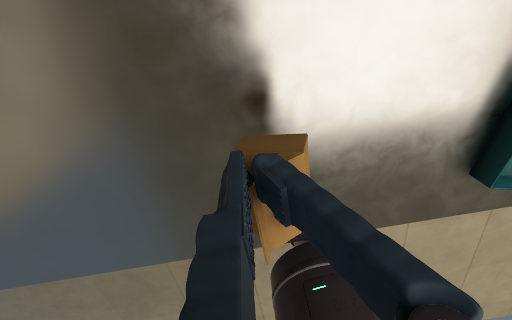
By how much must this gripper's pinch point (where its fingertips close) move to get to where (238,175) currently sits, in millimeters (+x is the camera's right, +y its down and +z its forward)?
(-4, 3, -42)

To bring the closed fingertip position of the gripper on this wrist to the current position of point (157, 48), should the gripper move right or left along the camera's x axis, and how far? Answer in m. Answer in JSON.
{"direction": "left", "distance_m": 0.132}

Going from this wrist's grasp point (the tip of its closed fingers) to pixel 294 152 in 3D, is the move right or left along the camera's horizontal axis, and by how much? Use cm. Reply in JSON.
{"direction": "right", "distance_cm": 4.1}

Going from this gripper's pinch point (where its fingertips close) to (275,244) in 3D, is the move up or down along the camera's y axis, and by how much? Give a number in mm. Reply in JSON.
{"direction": "down", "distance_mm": 73}

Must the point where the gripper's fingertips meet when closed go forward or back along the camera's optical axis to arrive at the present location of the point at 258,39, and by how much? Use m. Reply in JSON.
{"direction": "forward", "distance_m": 0.151}

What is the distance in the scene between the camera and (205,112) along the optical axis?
401 millimetres

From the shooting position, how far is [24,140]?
0.41m

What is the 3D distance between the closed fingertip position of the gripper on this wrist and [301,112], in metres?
0.24

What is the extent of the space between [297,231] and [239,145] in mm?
103

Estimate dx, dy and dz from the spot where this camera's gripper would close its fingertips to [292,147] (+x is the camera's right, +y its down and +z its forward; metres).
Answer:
(0.040, -0.018, 0.020)

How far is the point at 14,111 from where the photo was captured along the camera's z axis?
38.2 centimetres

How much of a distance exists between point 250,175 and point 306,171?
60 millimetres

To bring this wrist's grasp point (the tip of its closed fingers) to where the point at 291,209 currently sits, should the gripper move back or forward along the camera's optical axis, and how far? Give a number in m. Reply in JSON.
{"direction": "back", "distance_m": 0.051}

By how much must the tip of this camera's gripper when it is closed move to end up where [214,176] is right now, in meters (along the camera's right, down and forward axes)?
(-0.069, 0.024, 0.257)

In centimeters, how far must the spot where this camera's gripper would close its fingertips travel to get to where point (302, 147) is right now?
5.5

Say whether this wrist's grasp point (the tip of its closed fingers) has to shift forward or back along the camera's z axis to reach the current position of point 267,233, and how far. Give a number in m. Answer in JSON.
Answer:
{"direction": "forward", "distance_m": 0.021}

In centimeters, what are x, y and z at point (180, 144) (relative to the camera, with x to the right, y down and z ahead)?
(-12.9, -2.6, 42.5)

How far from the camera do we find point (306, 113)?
1.351ft

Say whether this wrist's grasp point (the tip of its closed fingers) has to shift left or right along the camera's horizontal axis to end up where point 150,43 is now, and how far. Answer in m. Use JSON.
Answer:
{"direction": "left", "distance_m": 0.140}

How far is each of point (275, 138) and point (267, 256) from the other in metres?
0.11
